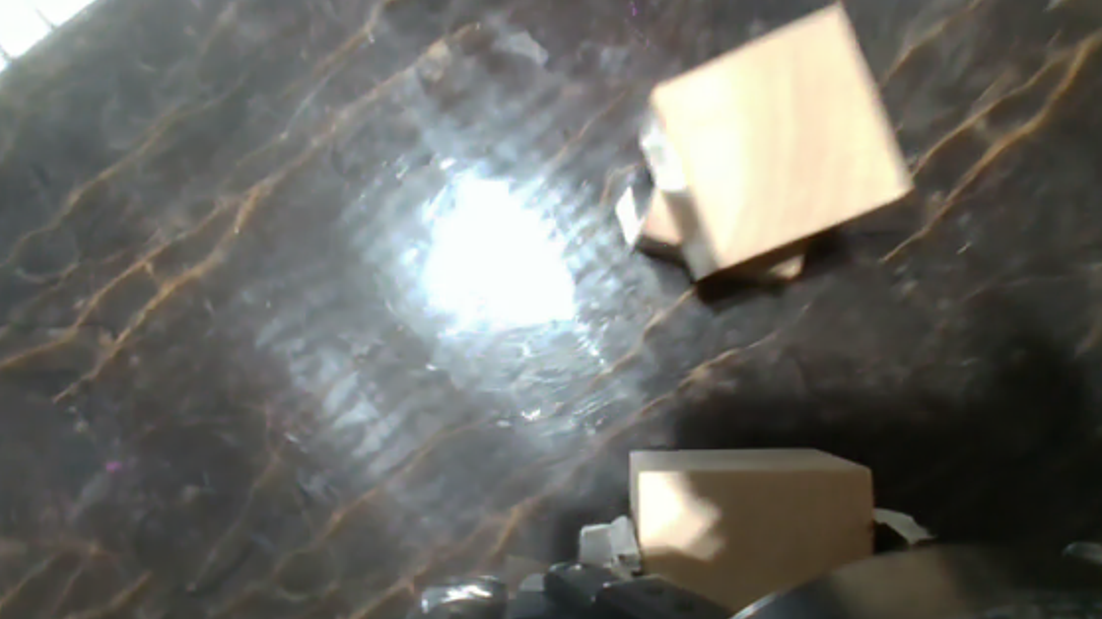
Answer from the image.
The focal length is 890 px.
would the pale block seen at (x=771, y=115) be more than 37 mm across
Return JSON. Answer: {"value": true}
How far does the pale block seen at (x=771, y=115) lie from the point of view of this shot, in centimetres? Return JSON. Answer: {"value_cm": 21.6}
